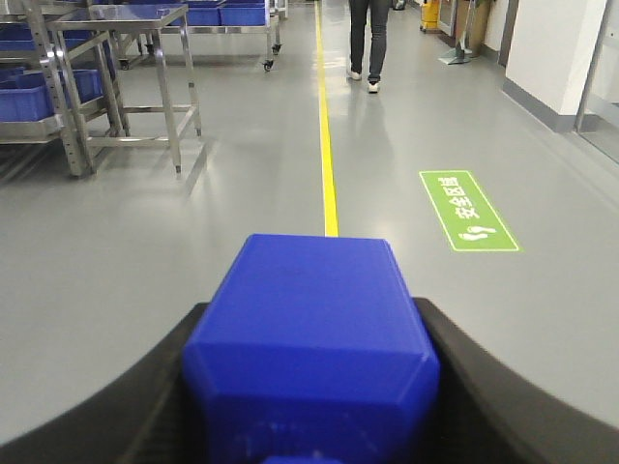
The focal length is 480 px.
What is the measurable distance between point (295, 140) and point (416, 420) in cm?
293.7

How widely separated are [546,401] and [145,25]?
2411mm

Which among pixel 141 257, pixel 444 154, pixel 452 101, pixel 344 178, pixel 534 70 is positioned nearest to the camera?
pixel 141 257

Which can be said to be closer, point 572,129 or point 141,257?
point 141,257

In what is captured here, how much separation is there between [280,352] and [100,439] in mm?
31

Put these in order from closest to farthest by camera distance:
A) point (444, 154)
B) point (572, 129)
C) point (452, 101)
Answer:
1. point (444, 154)
2. point (572, 129)
3. point (452, 101)

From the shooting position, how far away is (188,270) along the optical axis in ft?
5.981

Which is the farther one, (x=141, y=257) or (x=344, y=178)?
(x=344, y=178)

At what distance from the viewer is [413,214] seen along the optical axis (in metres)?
2.166

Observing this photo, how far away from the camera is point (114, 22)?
215.5cm

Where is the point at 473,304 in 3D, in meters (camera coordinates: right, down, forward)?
(0.557, 0.300, 1.628)

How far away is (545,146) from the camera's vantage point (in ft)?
9.298

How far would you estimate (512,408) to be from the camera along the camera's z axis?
0.070 metres

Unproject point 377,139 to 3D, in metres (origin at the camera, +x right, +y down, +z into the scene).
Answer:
(0.427, -0.473, 2.972)

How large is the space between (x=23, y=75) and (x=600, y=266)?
2.812 metres

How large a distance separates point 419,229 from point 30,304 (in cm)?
150.3

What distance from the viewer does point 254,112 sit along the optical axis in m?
3.471

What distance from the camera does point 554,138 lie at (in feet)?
9.643

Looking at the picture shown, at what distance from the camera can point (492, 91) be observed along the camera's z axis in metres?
3.832

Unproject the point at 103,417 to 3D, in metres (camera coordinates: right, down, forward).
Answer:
(-0.030, 0.029, 0.069)

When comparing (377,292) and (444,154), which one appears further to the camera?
(444,154)

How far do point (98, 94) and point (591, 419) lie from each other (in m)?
3.293

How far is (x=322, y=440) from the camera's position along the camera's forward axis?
0.260 feet
